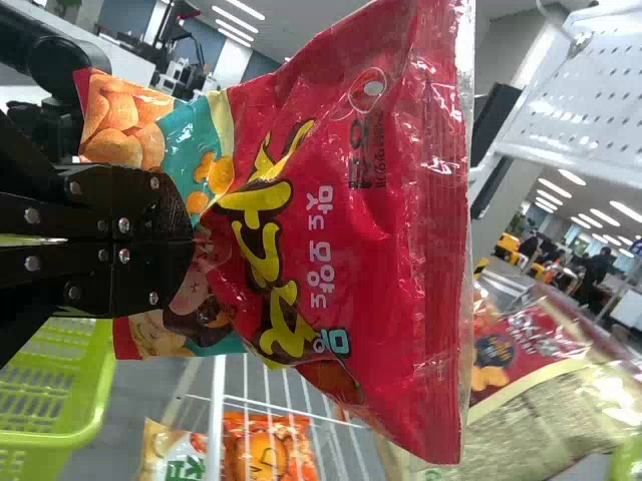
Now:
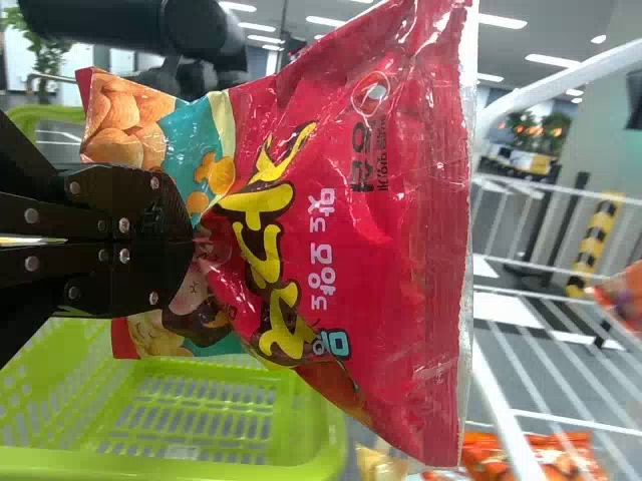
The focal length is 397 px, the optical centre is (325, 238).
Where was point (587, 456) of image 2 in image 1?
[299, 429]
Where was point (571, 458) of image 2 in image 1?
[287, 429]
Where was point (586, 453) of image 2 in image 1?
[300, 427]
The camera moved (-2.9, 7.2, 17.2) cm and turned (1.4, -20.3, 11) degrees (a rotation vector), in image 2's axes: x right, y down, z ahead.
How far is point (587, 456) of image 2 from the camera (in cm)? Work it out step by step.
Match in image 1: (299, 429)
Lens distortion: small
Without the rotation = (299, 429) rotated by (-1.4, 20.3, -11) degrees = (484, 440)
Disparity in x = 484 − 587 = -103 px
Pixels from centre = 484 − 325 = 159 px
Depth = (focal length × move right − pixels from centre × move ahead) / disparity = (397 × (-2.9) − 159 × 17.2) / (-103) = (-1151.3 − 2734.8) / (-103) = -3886.1 / (-103) = 37.7 cm
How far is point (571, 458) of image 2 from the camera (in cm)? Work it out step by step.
Match in image 1: (287, 429)
Lens distortion: small
Without the rotation = (287, 429) rotated by (-1.4, 20.3, -11) degrees = (471, 440)
Disparity in x = 471 − 571 = -100 px
Pixels from centre = 471 − 325 = 146 px
Depth = (focal length × move right − pixels from centre × move ahead) / disparity = (397 × (-2.9) − 146 × 17.2) / (-100) = (-1151.3 − 2511.2) / (-100) = -3662.5 / (-100) = 36.6 cm
